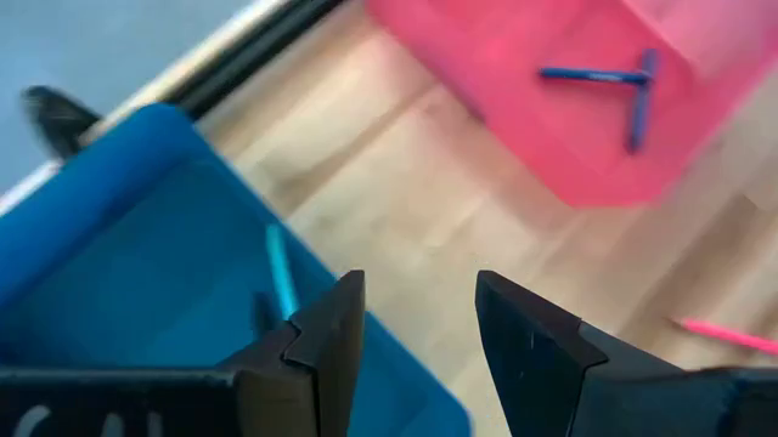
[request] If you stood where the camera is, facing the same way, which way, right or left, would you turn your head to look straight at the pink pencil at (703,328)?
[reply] right
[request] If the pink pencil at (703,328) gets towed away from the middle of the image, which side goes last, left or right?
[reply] left
